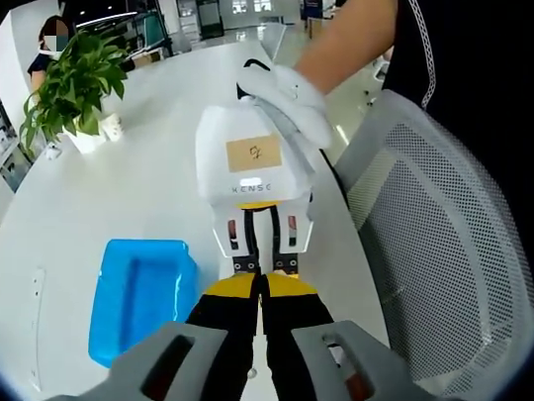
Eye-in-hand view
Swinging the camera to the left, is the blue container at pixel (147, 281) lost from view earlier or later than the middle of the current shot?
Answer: Later
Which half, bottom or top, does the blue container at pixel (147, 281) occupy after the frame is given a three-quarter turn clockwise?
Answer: Bottom
